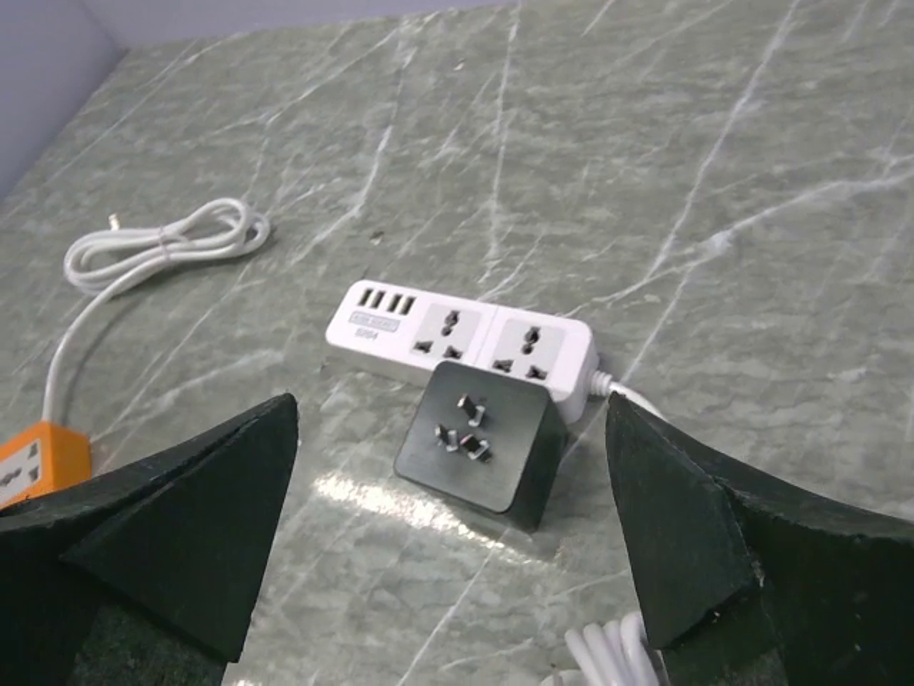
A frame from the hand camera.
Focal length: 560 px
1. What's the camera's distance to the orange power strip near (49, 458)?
14.2 inches
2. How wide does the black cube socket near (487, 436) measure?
2.9 inches
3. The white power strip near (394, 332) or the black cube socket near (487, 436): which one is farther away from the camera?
The white power strip
